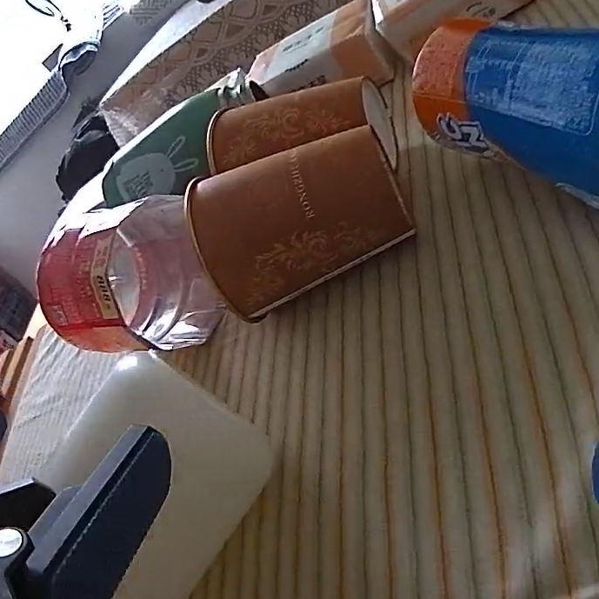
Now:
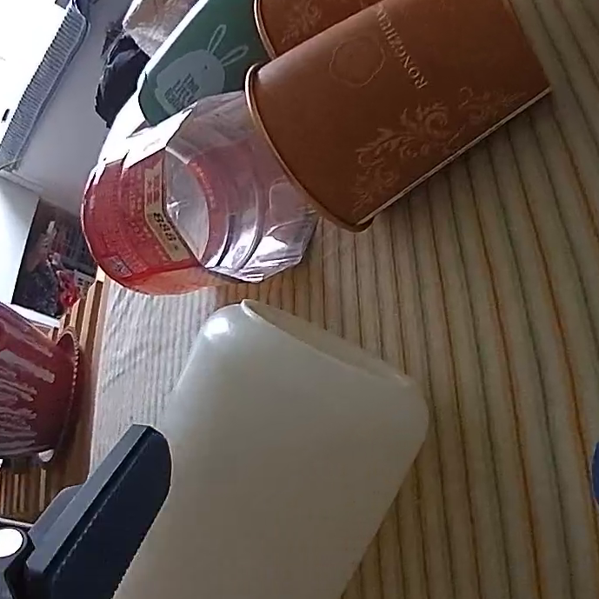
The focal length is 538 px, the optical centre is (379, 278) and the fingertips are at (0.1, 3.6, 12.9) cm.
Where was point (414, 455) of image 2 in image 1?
[259, 491]
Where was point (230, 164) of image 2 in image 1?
[164, 254]
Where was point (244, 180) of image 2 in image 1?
[173, 269]
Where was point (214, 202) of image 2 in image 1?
[145, 284]
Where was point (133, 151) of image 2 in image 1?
[89, 224]
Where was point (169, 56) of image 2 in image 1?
[134, 152]
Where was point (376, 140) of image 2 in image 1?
[270, 252]
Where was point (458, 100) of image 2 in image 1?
[336, 231]
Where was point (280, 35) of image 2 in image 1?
[222, 157]
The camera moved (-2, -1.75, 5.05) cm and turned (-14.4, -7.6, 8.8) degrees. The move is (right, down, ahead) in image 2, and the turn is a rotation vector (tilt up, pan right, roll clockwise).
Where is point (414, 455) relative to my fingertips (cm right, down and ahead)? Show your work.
Match in image 1: (259, 491)
Lens distortion: too large to triangulate
Estimated depth ~ 14.9 cm
Right of the camera ~ 1.0 cm
Down from the camera ~ 5.1 cm
From the fingertips = (right, down, depth) - fingertips = (1.0, 5.1, 14.9) - (0.1, 3.6, 12.9) = (0.9, 1.5, 2.0) cm
Is that point where the fingertips would close? no
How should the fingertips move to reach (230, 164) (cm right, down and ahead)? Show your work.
Match in image 1: (164, 254)
Lens distortion: too large to triangulate
Estimated depth ~ 20.3 cm
Right of the camera ~ -5.9 cm
Down from the camera ~ -4.5 cm
From the fingertips = (right, down, depth) - fingertips = (-5.9, -4.5, 20.3) - (0.1, 3.6, 12.9) = (-6.0, -8.1, 7.4) cm
Is that point where the fingertips would close? no
